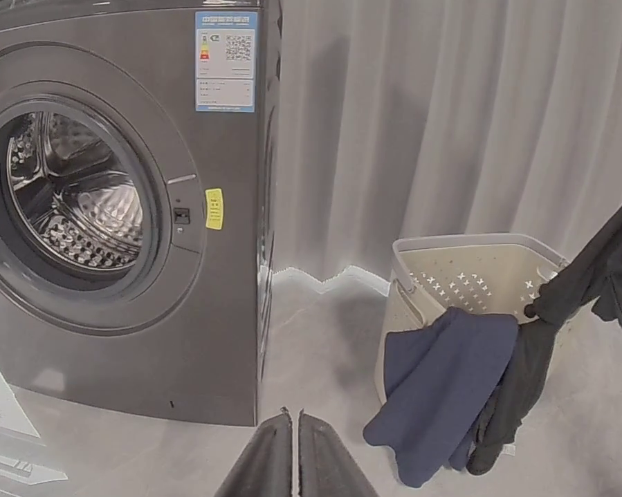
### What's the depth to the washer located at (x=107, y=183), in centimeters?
approx. 70.6 cm

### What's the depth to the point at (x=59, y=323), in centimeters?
approx. 52.9 cm

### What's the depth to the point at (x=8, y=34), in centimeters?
approx. 30.2 cm

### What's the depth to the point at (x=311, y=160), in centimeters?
approx. 97.3 cm

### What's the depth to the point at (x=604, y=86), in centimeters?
approx. 82.6 cm

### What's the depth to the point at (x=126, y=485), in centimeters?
approx. 51.8 cm

